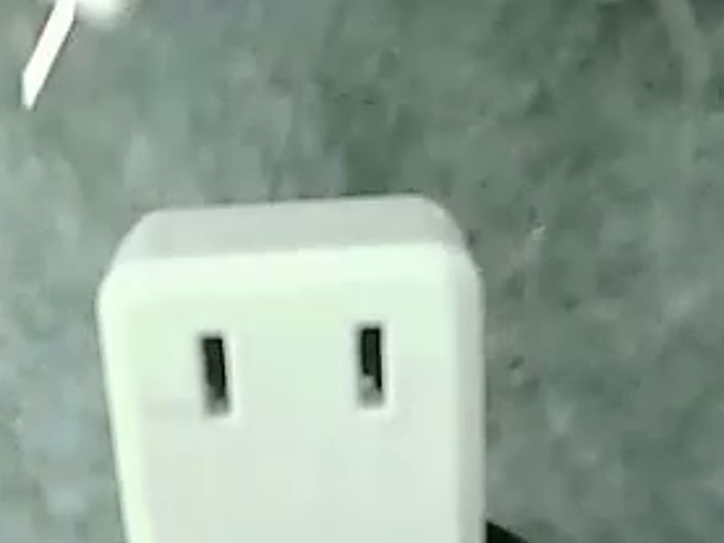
What distance separates pixel (333, 194) from the camera (mm)?
151 millimetres
What's the camera depth reading for pixel (558, 526) (mm)?
174 millimetres
Determine whether pixel (296, 327) is positioned farther from the camera than pixel (291, 118). (yes/no)
no
Relative to the camera, is pixel (100, 445) farther off than pixel (210, 288)? (yes/no)
yes
Pixel (254, 124): less than 60 millimetres from camera? (yes/no)
no
